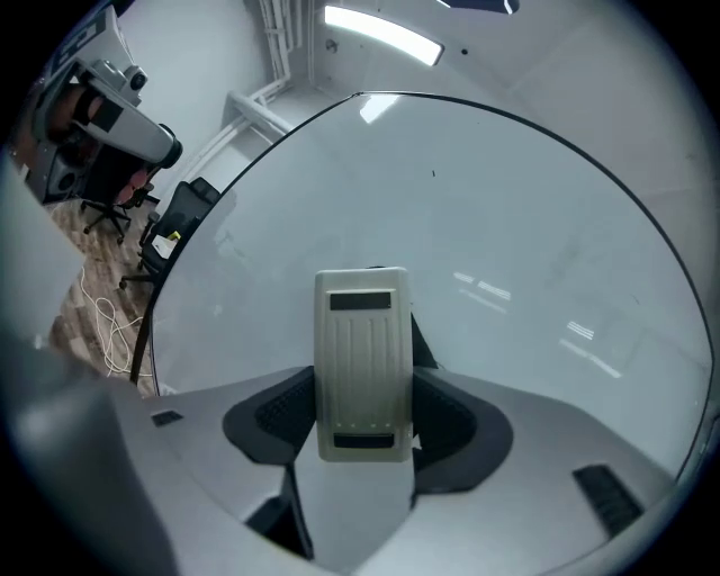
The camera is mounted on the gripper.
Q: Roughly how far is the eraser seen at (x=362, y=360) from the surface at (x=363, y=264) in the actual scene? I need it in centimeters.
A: About 8.4 centimeters.
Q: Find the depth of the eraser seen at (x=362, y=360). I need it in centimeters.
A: About 8.4 centimeters.
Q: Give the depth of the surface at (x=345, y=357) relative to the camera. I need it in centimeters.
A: About 8.5 centimeters.
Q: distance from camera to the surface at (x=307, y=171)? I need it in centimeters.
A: About 22.6 centimeters.
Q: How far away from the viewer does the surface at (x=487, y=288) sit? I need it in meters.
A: About 0.111 meters.
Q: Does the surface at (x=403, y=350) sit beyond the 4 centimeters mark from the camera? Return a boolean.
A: True
